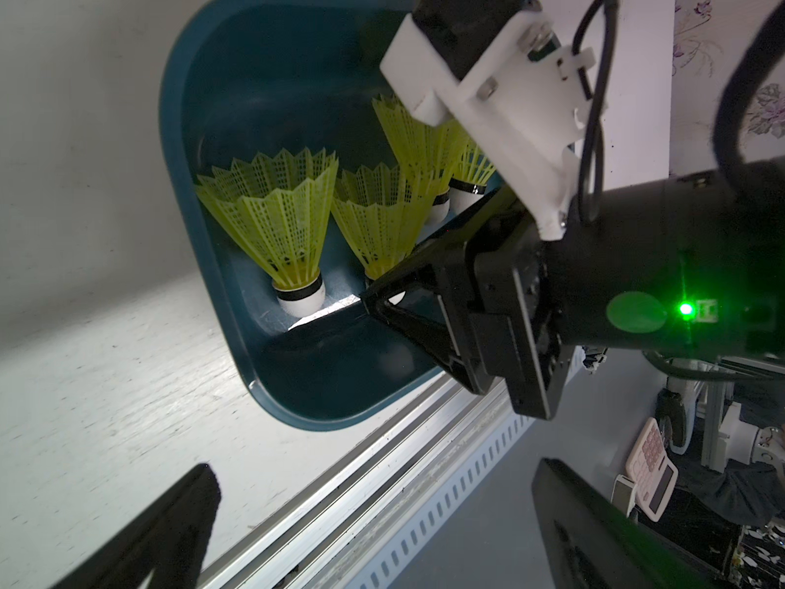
Measured left/right from the fingertips, the shuttlecock @ (269, 199) sits 4.4 centimetres left.
Ignoring sideways offset, the shuttlecock @ (269, 199) is ahead of the fingertips along the gripper's pointing direction by 7.1 centimetres.
To line up on the shuttlecock @ (269, 199), the camera view shows the gripper should go up.
